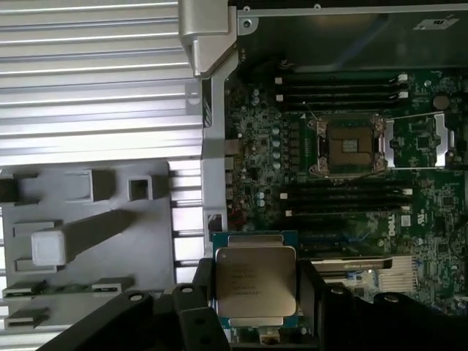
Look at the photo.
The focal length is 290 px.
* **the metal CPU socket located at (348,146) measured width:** 8.1 centimetres
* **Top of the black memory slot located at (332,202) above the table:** 1.9 centimetres
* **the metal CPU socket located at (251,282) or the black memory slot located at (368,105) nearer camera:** the metal CPU socket
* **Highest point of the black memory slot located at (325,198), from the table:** 1.9 centimetres
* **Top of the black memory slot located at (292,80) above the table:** 2.6 centimetres
